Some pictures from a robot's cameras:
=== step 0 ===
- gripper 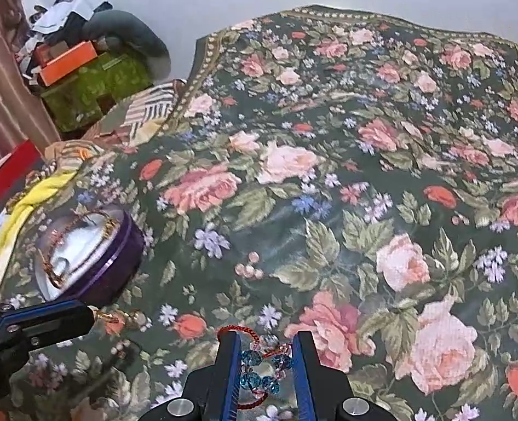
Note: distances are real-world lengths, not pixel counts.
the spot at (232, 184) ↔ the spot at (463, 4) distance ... 137.9 centimeters
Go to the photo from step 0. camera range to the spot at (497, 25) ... 97.2 centimeters
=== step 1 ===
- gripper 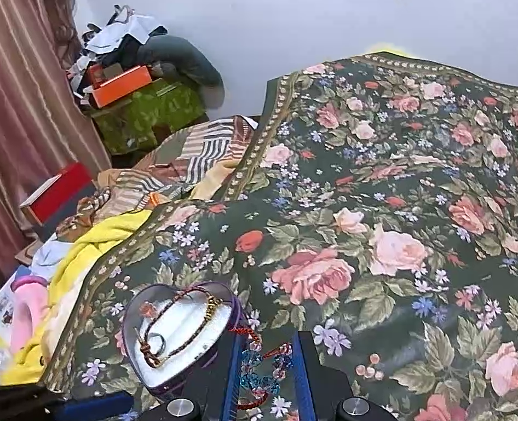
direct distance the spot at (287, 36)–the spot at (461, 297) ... 149.4 centimeters
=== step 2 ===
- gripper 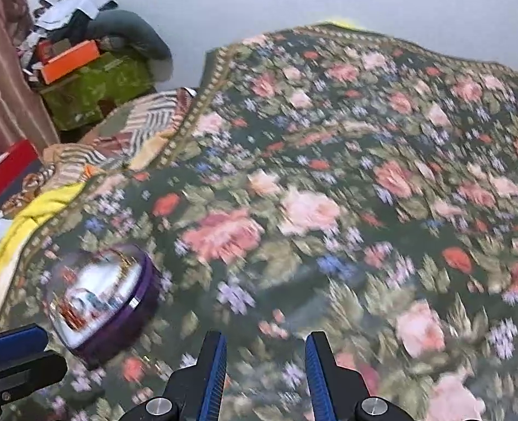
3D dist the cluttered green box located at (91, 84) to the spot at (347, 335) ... 157.5 centimeters
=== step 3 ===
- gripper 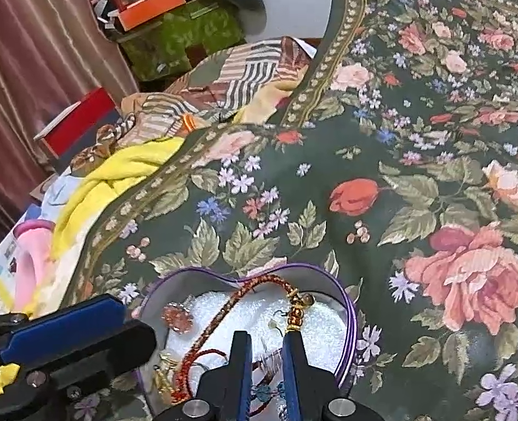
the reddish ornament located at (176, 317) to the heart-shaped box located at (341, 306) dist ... 7.6 centimeters
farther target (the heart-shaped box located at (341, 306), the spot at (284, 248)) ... The spot at (284, 248)
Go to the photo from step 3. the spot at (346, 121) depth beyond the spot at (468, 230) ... 22.6 centimeters
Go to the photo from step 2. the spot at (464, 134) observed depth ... 51.0 centimeters
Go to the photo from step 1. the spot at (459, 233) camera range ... 28.7 centimeters
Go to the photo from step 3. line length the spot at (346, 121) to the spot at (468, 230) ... 25.2 centimeters
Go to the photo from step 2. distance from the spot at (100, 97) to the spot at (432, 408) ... 165.8 centimeters
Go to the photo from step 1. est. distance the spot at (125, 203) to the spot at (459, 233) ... 78.9 centimeters
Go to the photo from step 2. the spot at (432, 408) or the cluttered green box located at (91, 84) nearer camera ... The spot at (432, 408)
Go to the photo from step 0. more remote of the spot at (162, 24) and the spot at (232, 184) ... The spot at (162, 24)
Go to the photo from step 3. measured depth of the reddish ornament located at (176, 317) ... 14.9 centimeters
